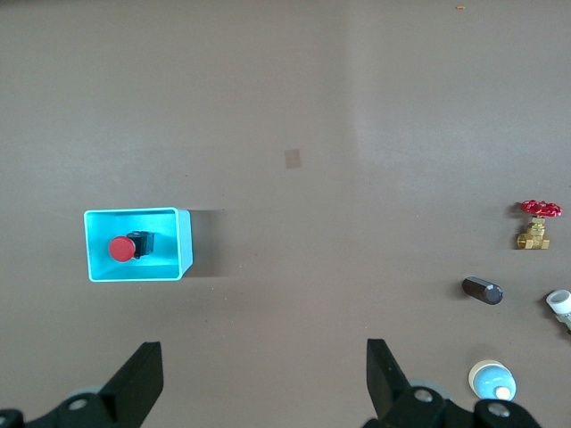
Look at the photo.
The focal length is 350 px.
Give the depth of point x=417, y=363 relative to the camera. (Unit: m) 0.565
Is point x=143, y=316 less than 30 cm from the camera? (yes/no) no
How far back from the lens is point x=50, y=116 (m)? 0.573
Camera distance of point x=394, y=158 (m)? 0.542
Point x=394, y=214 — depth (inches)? 21.6
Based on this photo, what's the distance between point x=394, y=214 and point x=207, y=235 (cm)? 30.6
